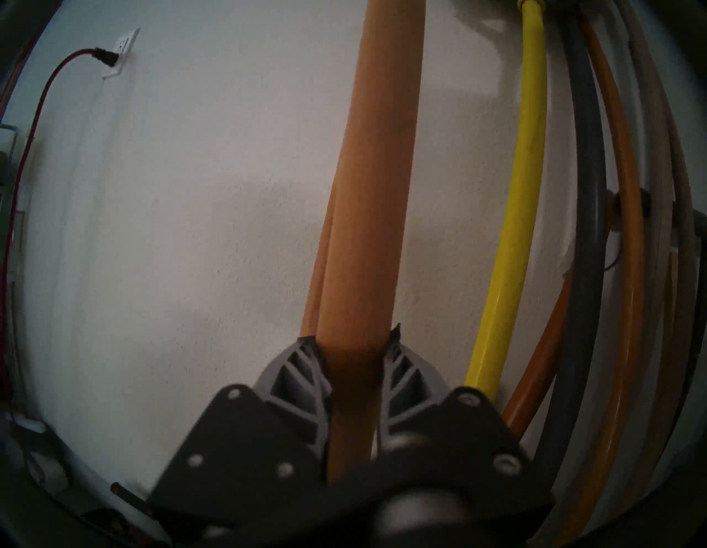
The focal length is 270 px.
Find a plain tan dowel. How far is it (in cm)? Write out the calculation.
Pixel: (371, 181)
Edges: (330, 234), (401, 243)
Span in the image = √((401 − 330)² + (243 − 234)²) = 72 px
Real span ≈ 2.8 cm
Depth = focal length × real span / span in the image = 270 × 2.8 / 72 = 10.5 cm
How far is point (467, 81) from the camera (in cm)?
31.1
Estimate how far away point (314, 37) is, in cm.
33.9
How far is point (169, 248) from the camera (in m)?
0.390
